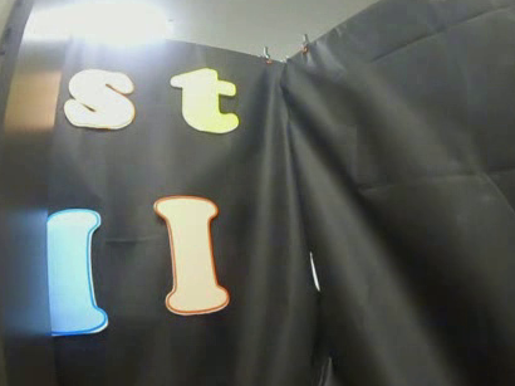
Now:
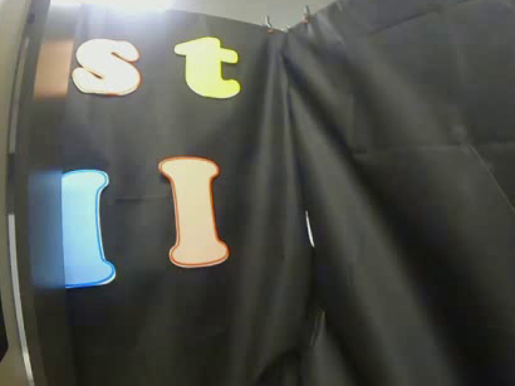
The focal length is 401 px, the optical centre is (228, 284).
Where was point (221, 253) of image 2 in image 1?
[221, 299]
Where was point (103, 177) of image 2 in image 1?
[95, 218]
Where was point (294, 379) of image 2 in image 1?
out of view
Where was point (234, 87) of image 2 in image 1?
[232, 121]
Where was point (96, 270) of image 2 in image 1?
[86, 318]
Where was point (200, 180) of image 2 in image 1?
[198, 221]
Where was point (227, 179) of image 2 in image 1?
[227, 219]
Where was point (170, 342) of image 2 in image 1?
out of view
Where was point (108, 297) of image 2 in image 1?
[100, 346]
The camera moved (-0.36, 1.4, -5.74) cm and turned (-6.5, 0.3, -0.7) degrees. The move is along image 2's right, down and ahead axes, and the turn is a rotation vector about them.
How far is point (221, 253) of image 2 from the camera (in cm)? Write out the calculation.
Match in image 1: (221, 299)
Lens distortion: small
With the camera's turn undone = (221, 299) rotated by (6.5, -0.3, 0.7) degrees = (219, 253)
Disparity in x = 219 - 221 = -2 px, too small to triangulate
Estimated depth: about 99.9 cm
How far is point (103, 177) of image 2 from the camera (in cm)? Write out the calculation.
Match in image 1: (95, 218)
Lens distortion: too large to triangulate
Estimated depth: about 84.3 cm
